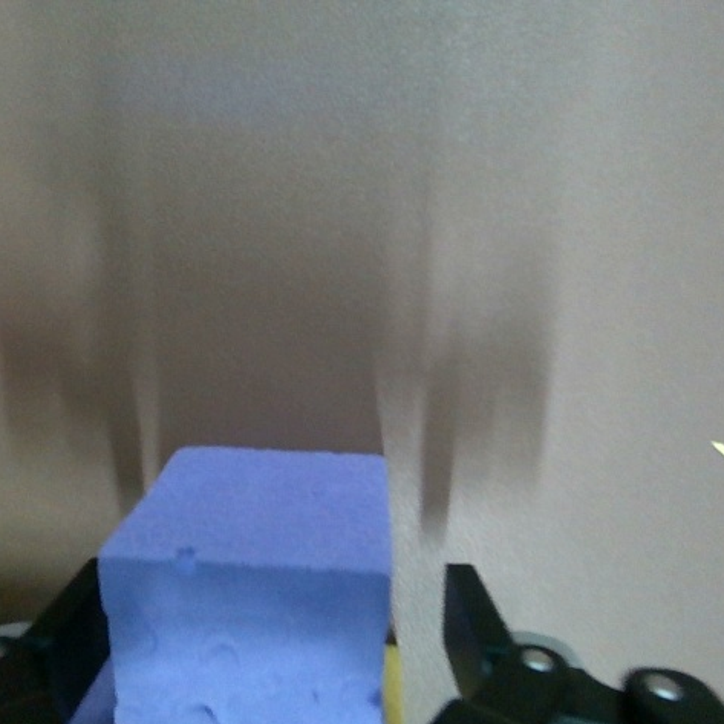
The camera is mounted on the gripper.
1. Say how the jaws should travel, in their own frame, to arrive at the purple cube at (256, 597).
0.1 in to the left, 1.0 in up, 2.0 in back
